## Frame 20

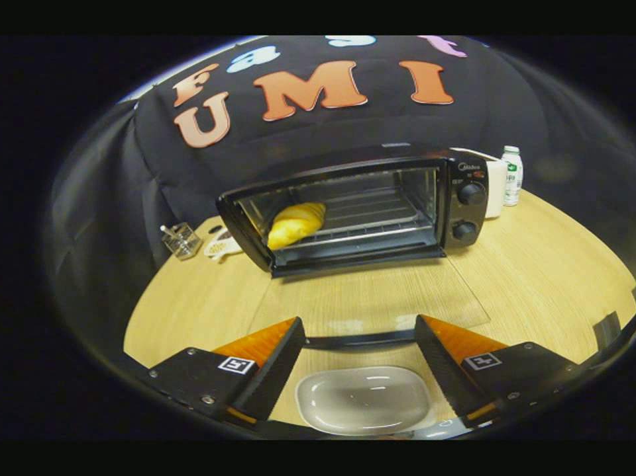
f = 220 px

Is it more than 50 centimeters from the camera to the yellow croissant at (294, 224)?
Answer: nope
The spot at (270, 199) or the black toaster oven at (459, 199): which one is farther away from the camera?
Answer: the spot at (270, 199)
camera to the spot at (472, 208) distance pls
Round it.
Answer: ~24 centimeters
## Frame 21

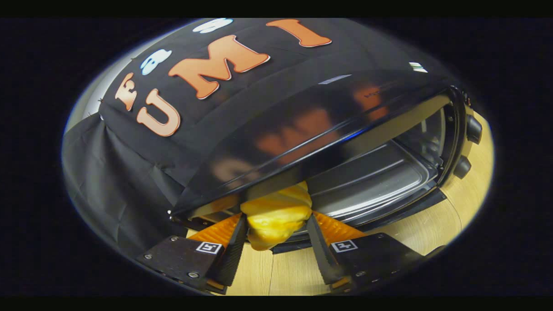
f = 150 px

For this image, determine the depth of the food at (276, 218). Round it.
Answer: ~11 centimeters
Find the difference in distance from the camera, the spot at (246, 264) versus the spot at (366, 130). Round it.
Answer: ~15 centimeters
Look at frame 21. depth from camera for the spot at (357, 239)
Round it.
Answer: ~7 centimeters
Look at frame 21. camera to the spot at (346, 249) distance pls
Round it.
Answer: ~6 centimeters
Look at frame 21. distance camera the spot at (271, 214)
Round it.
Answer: ~11 centimeters
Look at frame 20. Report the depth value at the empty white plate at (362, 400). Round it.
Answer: ~16 centimeters
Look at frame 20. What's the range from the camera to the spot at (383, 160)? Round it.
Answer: ~24 centimeters
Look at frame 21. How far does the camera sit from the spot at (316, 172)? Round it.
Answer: ~8 centimeters
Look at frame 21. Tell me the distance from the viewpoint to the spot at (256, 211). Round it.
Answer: ~12 centimeters
